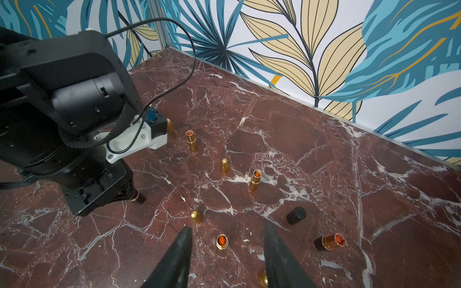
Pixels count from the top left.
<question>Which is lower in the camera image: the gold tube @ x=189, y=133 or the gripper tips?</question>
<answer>The gripper tips.</answer>
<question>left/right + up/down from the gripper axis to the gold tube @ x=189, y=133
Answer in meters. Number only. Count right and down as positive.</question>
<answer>(-0.085, 0.060)</answer>
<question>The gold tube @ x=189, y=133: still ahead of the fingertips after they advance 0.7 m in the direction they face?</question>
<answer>Nope.</answer>
